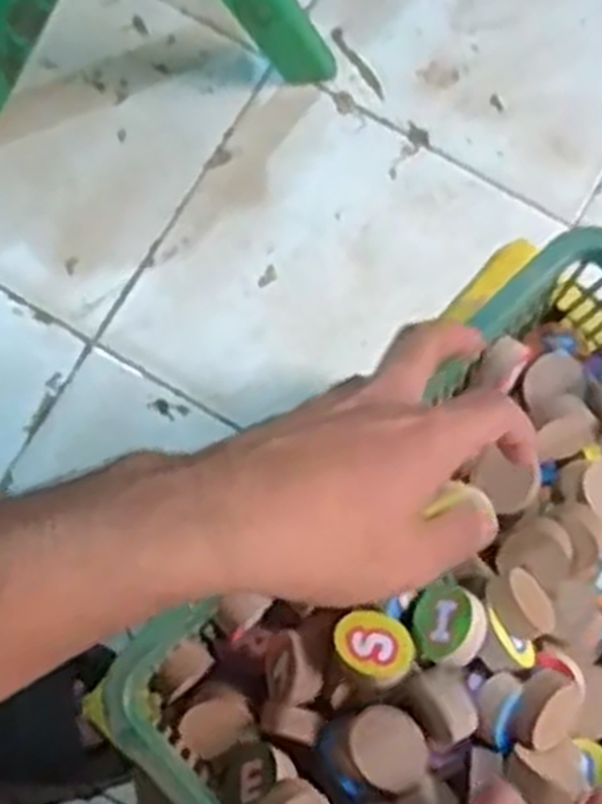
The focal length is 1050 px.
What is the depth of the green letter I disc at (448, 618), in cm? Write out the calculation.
Edges: (448, 579), (448, 665)
Physical size ≈ 3.4 cm
Apparent size = 665 - 579 = 86 px
Distance from the camera = focal length * physical size / apparent size = 1050 * 3.4 / 86 = 41.5 cm
